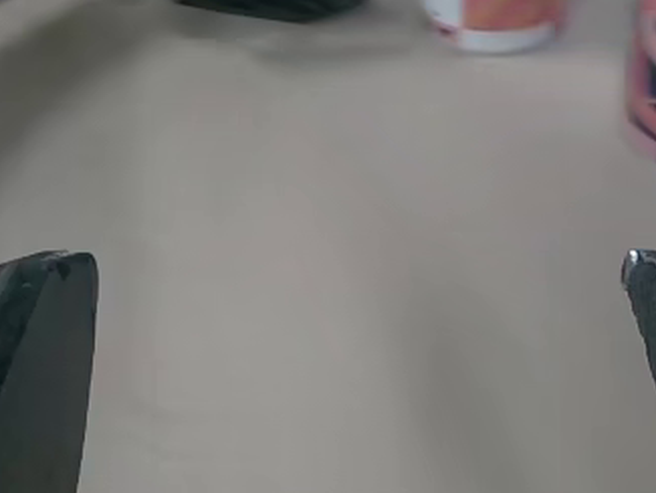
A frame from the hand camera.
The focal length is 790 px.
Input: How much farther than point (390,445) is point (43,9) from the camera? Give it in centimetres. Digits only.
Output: 20.5
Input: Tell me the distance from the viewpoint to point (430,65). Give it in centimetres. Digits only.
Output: 33.9
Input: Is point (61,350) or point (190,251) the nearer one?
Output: point (61,350)
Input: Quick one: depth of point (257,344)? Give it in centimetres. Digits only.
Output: 23.2
